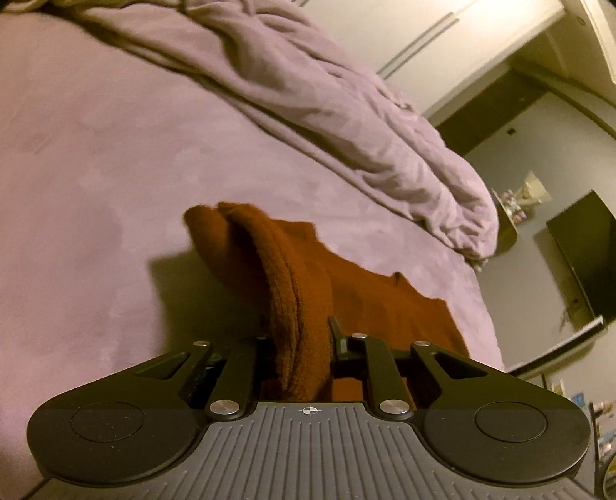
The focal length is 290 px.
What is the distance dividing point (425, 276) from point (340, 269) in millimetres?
286

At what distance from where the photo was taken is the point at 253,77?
1.322ft

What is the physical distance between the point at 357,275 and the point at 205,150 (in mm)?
238

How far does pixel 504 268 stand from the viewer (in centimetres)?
192.4

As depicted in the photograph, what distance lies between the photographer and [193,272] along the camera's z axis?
22.4 cm

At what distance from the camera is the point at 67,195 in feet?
0.553

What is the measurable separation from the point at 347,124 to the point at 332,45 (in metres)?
0.406

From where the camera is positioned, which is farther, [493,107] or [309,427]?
[493,107]

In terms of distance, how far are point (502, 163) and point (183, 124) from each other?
118.94 inches

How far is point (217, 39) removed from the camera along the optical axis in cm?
36.9

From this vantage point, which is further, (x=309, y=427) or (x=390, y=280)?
(x=390, y=280)

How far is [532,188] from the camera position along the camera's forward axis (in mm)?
1712

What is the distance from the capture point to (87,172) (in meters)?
0.191

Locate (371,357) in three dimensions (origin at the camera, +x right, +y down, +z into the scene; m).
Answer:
(0.020, 0.033, 0.085)

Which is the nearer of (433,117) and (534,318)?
(534,318)

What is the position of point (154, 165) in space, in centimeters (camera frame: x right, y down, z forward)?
(-15.5, -8.8, 24.8)

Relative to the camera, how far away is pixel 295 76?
16.36 inches

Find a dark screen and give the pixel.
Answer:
(585, 246)
